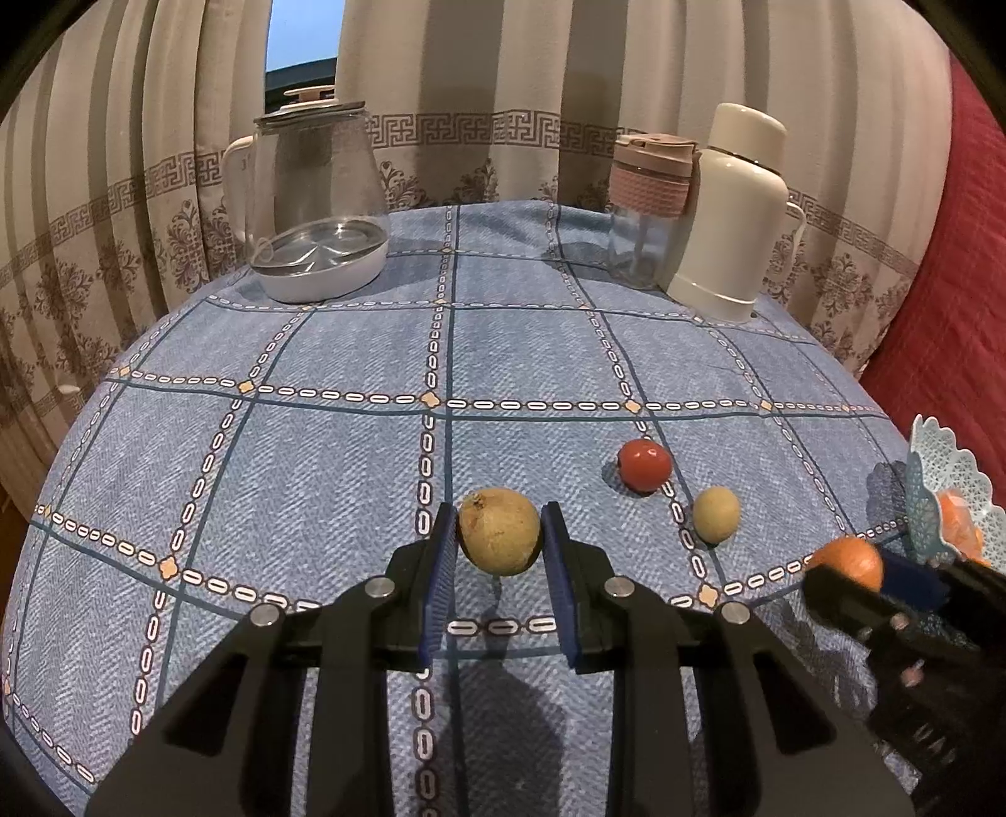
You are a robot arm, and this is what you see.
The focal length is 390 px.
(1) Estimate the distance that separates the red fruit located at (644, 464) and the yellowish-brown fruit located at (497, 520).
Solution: 0.101m.
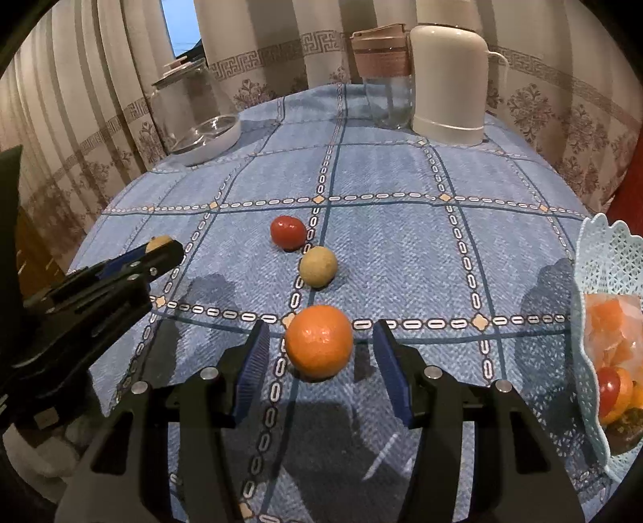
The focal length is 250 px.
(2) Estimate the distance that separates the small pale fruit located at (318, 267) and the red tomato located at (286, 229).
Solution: 0.047m.
